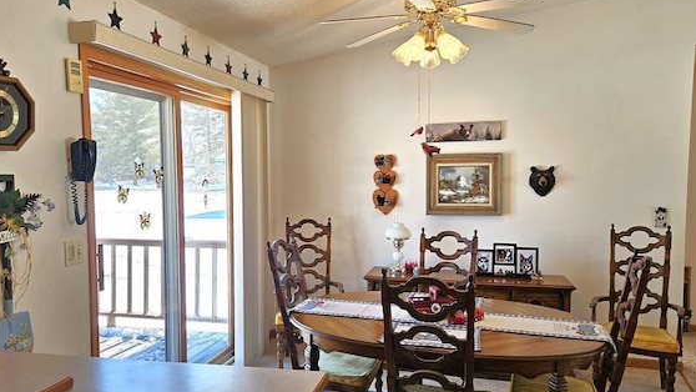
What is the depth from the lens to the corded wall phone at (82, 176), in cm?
222.9
